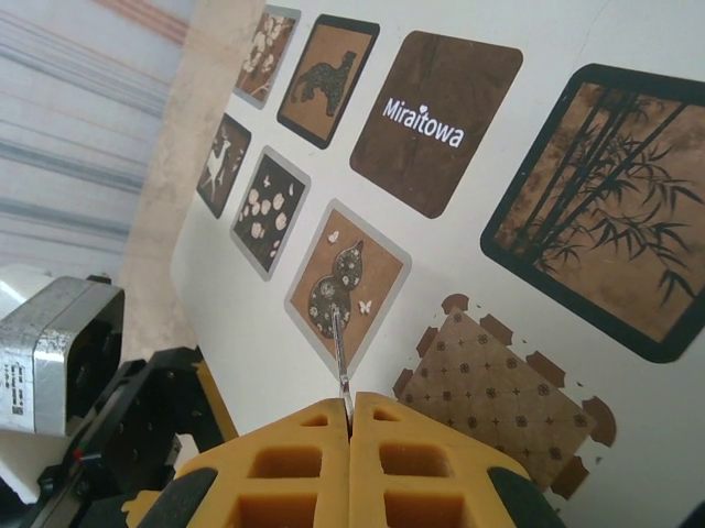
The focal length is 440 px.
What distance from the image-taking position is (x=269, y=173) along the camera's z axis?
15.9 cm

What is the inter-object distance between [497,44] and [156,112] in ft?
2.074

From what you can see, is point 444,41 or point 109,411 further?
point 109,411

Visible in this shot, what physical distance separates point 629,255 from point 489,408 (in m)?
0.037

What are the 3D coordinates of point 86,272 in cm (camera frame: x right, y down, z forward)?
(-38.5, 1.6, 63.0)

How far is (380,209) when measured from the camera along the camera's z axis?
112mm

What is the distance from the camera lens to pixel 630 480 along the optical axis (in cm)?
6.3

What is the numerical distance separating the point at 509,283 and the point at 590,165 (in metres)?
0.025

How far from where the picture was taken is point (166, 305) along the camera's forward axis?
44.0 centimetres

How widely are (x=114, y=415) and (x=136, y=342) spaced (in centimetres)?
35.1

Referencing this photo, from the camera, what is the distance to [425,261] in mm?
98

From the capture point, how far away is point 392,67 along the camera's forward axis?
0.117 metres

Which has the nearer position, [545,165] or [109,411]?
[545,165]

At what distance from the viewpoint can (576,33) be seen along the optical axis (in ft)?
0.264

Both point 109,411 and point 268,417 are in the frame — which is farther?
point 109,411

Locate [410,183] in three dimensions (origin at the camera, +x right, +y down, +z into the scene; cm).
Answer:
(1.5, -1.9, 10.5)

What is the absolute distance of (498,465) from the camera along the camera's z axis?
0.064 meters
